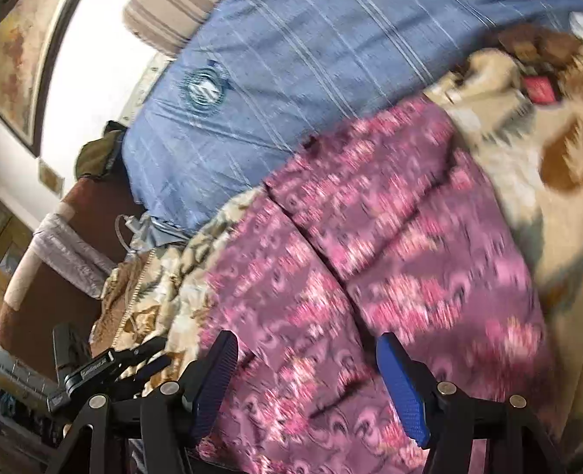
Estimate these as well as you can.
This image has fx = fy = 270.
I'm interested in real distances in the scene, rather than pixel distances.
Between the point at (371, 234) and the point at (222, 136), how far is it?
47.1 centimeters

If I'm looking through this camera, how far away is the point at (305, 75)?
43.5 centimeters

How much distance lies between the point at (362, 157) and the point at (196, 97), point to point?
43.5 centimeters

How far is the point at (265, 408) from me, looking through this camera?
23.8 centimeters

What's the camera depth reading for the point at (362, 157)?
38.6 centimeters

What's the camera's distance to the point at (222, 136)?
57.7 centimeters

